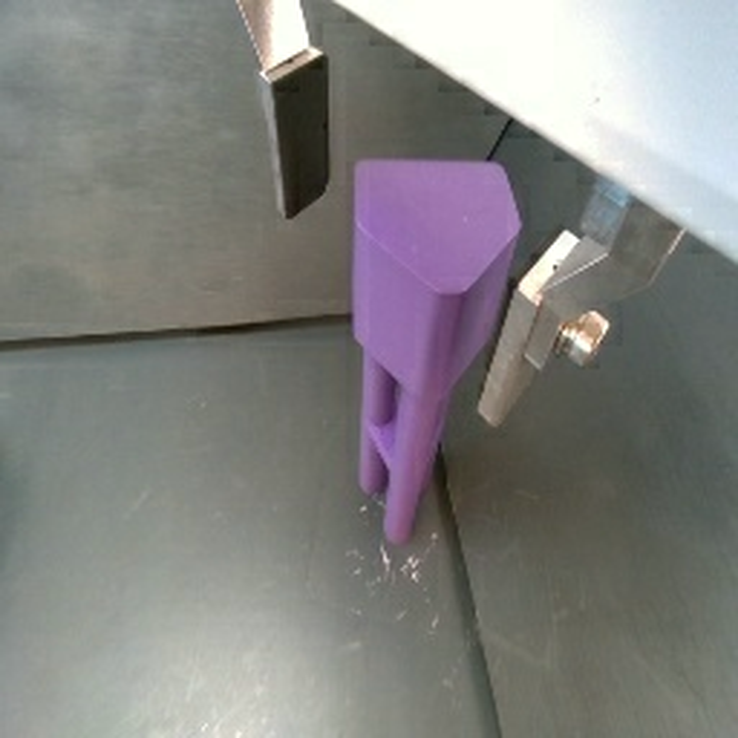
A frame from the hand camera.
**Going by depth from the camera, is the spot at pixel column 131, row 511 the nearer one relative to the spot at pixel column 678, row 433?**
nope

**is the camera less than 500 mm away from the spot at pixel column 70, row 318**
yep

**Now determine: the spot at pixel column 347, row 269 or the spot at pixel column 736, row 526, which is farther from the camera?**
the spot at pixel column 347, row 269

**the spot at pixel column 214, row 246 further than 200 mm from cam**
yep

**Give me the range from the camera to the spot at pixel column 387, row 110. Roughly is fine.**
297 mm

